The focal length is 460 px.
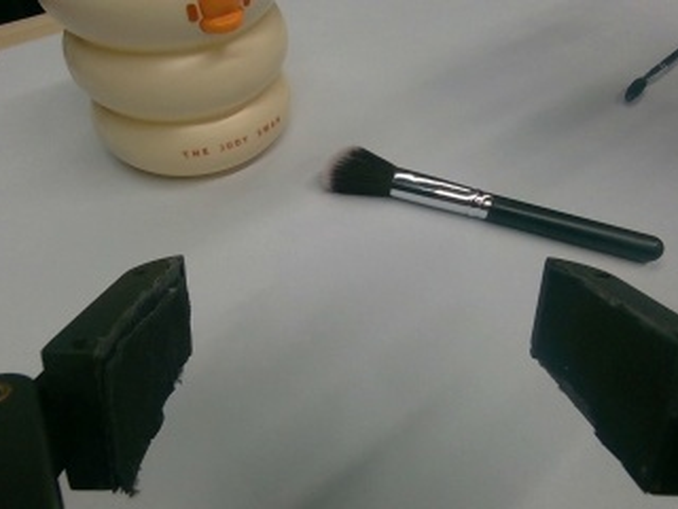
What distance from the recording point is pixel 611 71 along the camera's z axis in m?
0.309

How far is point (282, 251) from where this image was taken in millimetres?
205

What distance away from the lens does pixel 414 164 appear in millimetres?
245

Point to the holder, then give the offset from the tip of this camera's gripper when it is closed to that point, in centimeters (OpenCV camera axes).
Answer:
(189, 96), offset (-6.8, -7.4, 7.6)

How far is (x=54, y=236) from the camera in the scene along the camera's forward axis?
20.6 cm

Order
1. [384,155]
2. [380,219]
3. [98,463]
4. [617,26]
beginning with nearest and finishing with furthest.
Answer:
[98,463], [380,219], [384,155], [617,26]

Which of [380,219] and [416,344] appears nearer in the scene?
[416,344]

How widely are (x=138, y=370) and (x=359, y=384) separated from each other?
107 millimetres

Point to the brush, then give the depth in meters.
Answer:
[492, 206], 0.215 meters

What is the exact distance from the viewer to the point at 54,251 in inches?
7.91

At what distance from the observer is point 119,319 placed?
2.74 inches

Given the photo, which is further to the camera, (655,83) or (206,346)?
(655,83)

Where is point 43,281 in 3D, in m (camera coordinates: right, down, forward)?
(-0.126, 0.011, 0.191)

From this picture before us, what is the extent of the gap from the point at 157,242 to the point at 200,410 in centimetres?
8.3

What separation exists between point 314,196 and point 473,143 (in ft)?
0.320

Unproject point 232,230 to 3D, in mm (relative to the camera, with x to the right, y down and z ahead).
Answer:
(-50, -11, 212)

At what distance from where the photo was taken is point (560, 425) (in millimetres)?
161

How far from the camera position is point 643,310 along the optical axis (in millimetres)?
75

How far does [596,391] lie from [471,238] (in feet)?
0.450
